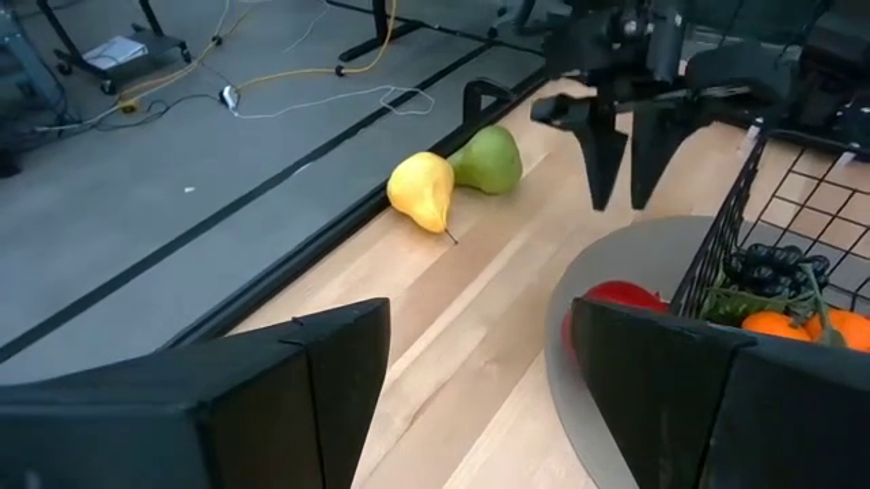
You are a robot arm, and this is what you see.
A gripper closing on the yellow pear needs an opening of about 7.5cm.
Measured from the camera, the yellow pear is 50.5cm away.
